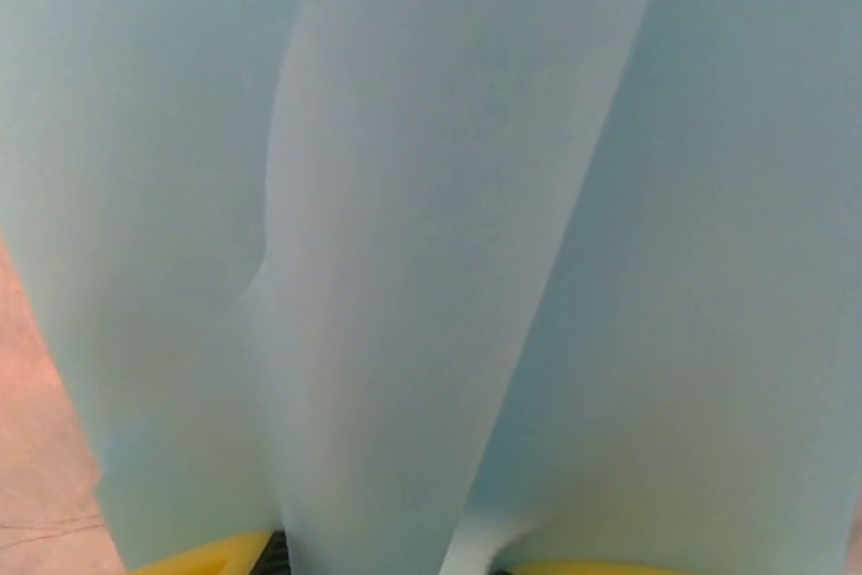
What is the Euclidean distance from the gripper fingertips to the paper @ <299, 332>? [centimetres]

3.9 cm

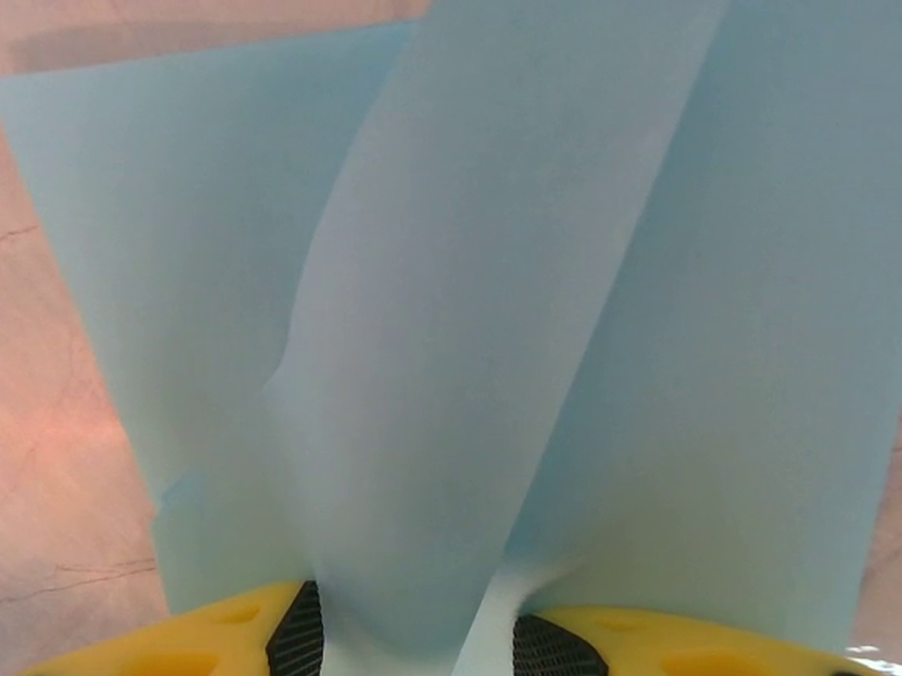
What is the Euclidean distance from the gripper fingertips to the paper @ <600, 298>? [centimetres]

5.4 cm

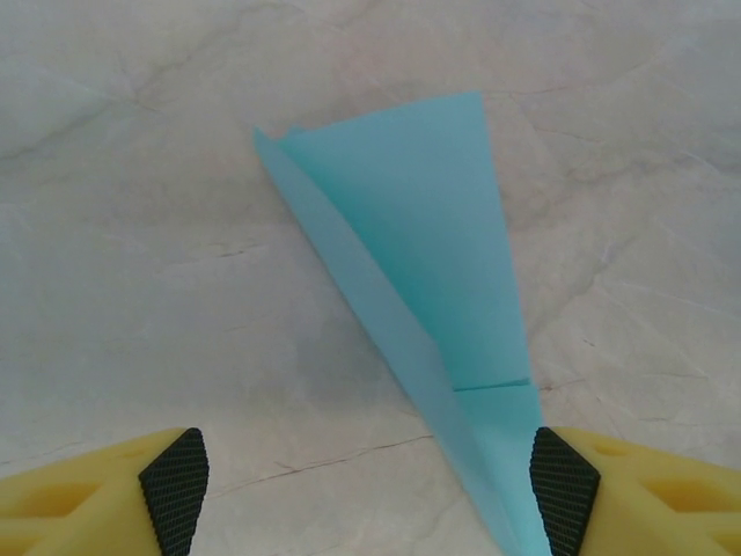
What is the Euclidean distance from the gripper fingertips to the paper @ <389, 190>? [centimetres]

10.7 cm

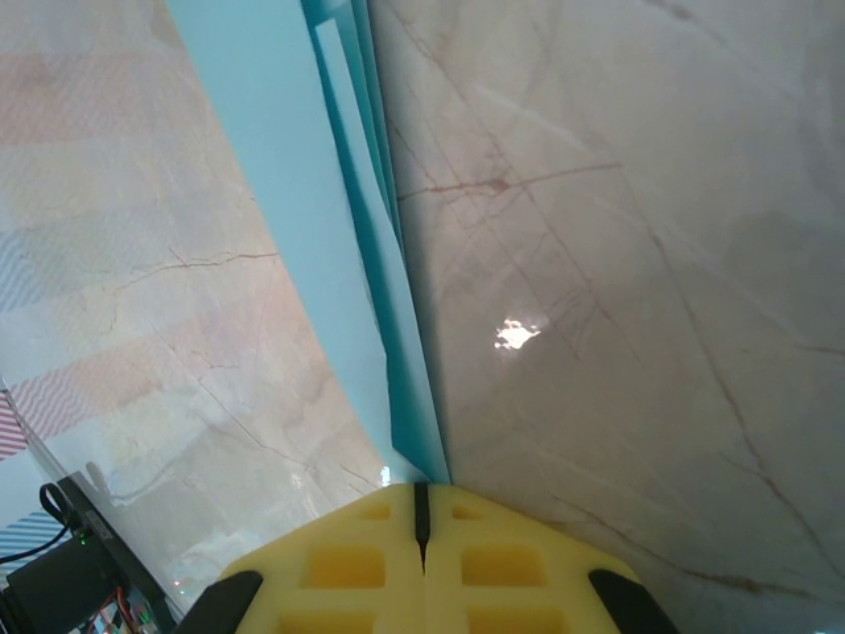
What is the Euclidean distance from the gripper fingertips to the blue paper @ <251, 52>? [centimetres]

8.2 cm

